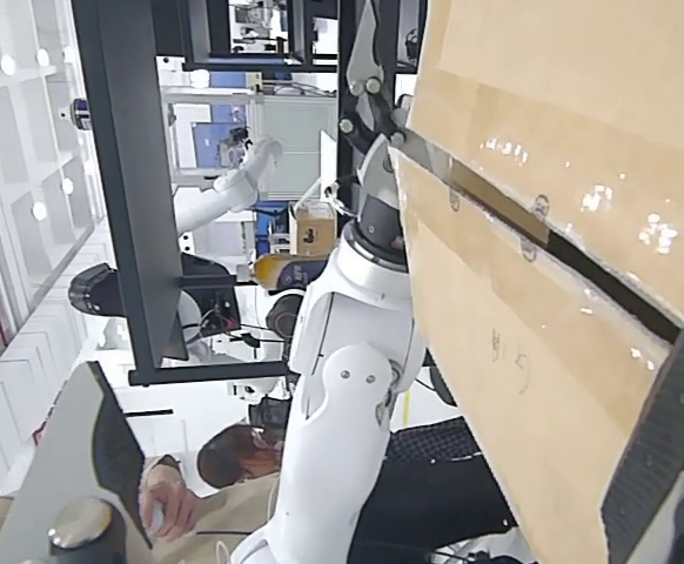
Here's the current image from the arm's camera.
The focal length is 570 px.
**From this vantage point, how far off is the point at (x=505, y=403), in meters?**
approx. 0.222 m

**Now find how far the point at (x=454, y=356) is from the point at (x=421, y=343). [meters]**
approx. 0.170 m

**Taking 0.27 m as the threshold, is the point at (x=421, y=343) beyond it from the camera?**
yes

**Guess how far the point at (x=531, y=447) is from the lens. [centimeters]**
approx. 20.2 cm

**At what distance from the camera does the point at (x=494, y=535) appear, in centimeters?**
approx. 98.7 cm

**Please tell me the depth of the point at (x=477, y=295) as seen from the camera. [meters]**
approx. 0.248 m

